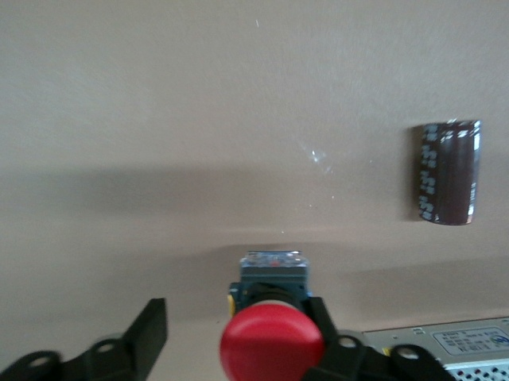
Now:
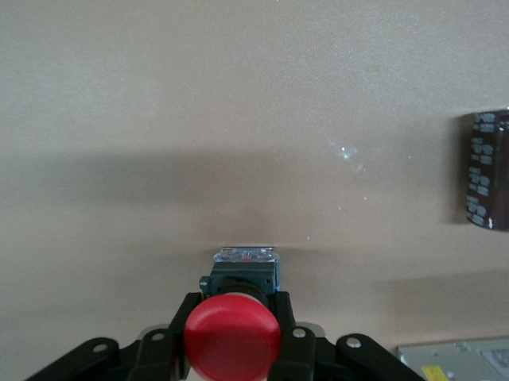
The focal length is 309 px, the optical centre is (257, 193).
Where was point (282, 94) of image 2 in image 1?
[261, 103]
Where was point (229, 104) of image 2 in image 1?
[214, 111]
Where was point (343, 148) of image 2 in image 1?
[313, 152]
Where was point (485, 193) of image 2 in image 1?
[432, 192]
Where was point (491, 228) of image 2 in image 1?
[438, 222]
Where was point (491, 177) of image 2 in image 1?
[436, 178]
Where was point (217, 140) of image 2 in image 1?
[202, 143]
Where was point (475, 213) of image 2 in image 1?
[425, 209]
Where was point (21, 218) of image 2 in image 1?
[17, 211]
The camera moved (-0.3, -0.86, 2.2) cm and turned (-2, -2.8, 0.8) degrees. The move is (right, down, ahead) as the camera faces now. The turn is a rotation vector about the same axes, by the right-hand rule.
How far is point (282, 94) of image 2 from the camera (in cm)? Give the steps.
Same point in image 1: (261, 103)
Lens distortion: small
With the camera's turn undone = (261, 103) rotated by (2, 2.8, -0.8) degrees = (275, 91)
Disparity in x = 275 - 282 = -7 px, too small to triangulate
Estimated depth ≈ 16.6 cm
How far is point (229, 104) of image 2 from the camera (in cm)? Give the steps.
Same point in image 1: (214, 111)
Lens distortion: small
With the camera's turn undone = (214, 111) rotated by (2, 2.8, -0.8) degrees = (228, 100)
Disparity in y = 100 - 104 = -4 px, too small to triangulate
Estimated depth ≈ 16.8 cm
